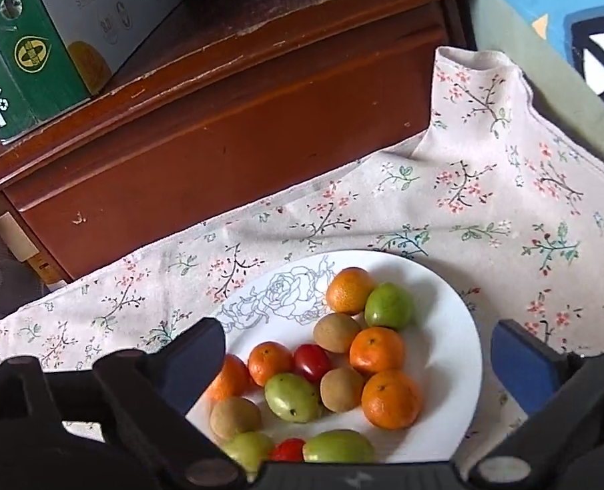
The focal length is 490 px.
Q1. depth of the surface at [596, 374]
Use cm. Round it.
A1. 8cm.

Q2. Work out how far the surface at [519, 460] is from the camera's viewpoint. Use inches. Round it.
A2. 2in.

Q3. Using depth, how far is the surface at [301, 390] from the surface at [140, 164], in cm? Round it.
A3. 25cm.

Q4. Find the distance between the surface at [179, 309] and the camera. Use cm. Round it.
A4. 41cm.

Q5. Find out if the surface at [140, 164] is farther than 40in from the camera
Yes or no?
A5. No.

